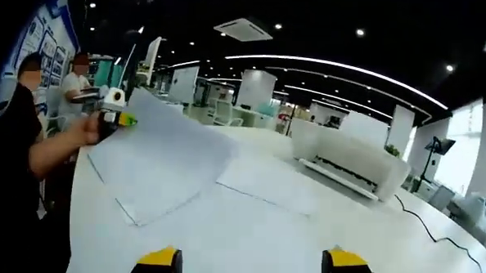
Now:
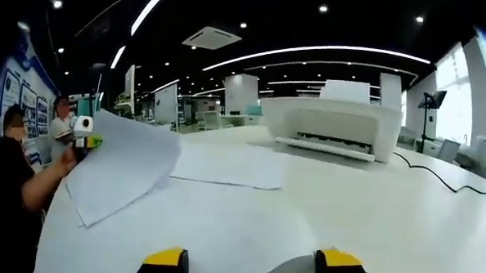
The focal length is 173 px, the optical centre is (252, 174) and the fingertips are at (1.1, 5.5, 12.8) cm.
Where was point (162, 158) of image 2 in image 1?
[211, 162]
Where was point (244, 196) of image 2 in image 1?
[280, 217]
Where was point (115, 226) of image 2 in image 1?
[167, 228]
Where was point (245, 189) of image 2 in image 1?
[281, 210]
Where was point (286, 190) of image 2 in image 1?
[313, 218]
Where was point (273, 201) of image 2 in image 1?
[302, 227]
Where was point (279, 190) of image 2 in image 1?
[308, 216]
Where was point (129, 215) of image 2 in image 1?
[179, 218]
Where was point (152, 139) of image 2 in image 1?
[199, 137]
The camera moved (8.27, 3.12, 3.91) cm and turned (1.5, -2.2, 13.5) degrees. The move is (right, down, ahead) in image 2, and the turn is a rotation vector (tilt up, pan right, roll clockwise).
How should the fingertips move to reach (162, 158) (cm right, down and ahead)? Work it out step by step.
Same point in image 1: (211, 162)
Lens distortion: too large to triangulate
Depth by eye ≈ 26.2 cm
Right of the camera ≈ -15.1 cm
Down from the camera ≈ -2.6 cm
From the fingertips = (right, down, depth) − fingertips = (-15.1, -2.6, 26.2) − (1.1, 5.5, 12.8) = (-16.2, -8.1, 13.4) cm
Is that point where the fingertips would close? no
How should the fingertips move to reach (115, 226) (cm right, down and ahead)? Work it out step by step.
Same point in image 1: (167, 228)
Lens distortion: too large to triangulate
Depth by eye ≈ 14.0 cm
Right of the camera ≈ -15.1 cm
Down from the camera ≈ 5.7 cm
From the fingertips = (right, down, depth) − fingertips = (-15.1, 5.7, 14.0) − (1.1, 5.5, 12.8) = (-16.2, 0.2, 1.2) cm
Is that point where the fingertips would close? no
